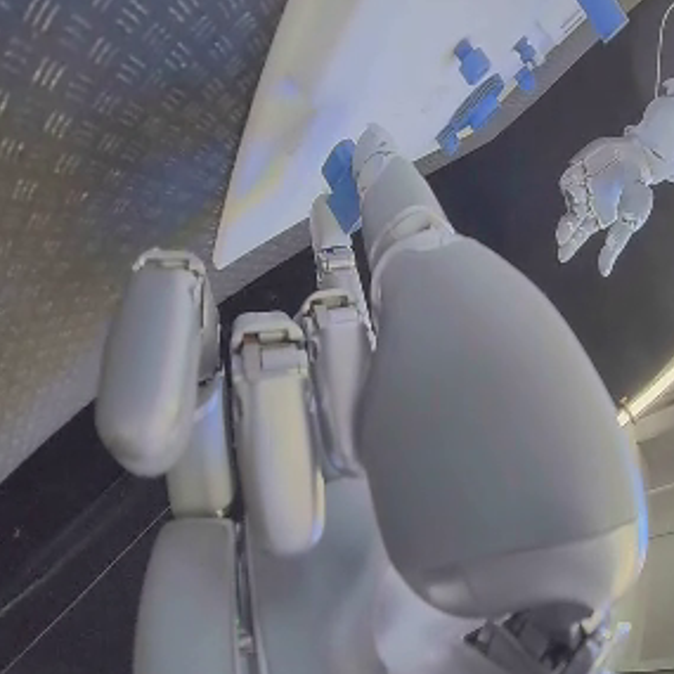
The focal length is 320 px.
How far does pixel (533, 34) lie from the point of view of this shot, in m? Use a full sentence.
From the lens, pixel (533, 34) is about 0.183 m away.
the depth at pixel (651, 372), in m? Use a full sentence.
The estimated depth of pixel (651, 372) from the camera is 0.869 m.
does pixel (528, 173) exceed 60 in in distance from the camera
No.
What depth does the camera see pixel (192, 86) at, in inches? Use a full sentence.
In camera coordinates, pixel (192, 86) has a depth of 2.9 in.
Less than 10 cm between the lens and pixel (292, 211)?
No.
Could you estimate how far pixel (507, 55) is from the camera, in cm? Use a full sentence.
The camera is separated from pixel (507, 55) by 19.9 cm.
